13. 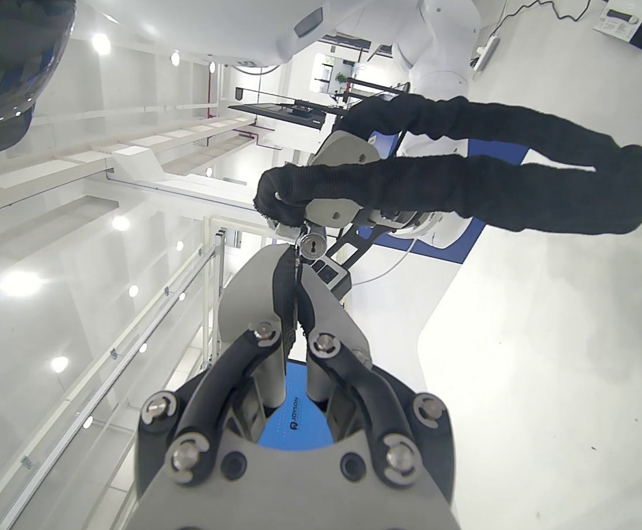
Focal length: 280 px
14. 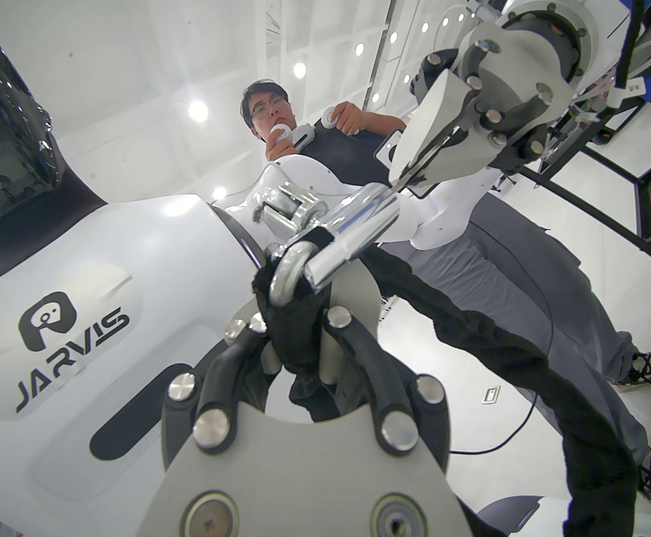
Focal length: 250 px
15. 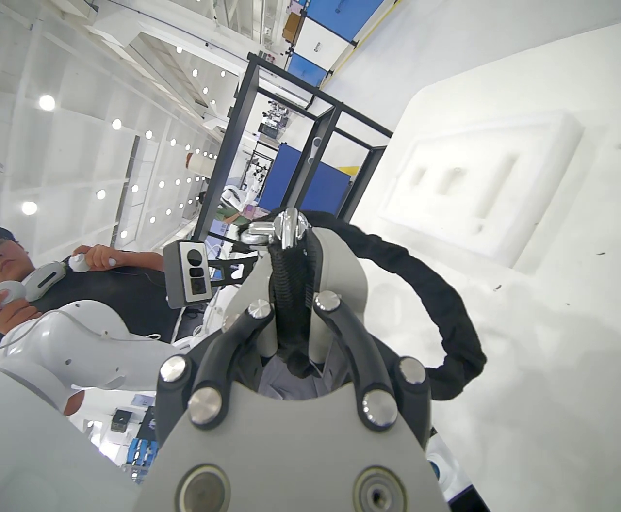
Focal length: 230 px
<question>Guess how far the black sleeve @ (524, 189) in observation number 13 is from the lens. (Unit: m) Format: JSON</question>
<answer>{"estimate_m": 0.14}</answer>
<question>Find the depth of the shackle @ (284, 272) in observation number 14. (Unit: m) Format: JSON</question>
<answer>{"estimate_m": 0.07}</answer>
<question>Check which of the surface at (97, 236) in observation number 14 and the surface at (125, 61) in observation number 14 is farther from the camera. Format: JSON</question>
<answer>{"estimate": "surface at (125, 61) in observation number 14"}</answer>
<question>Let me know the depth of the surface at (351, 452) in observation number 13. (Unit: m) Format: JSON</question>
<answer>{"estimate_m": 0.06}</answer>
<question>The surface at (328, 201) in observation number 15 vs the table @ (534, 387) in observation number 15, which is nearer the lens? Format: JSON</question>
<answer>{"estimate": "table @ (534, 387) in observation number 15"}</answer>
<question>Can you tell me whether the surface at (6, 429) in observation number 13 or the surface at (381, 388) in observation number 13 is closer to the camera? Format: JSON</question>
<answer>{"estimate": "surface at (381, 388) in observation number 13"}</answer>
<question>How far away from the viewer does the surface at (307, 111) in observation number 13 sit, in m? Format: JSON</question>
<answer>{"estimate_m": 2.56}</answer>
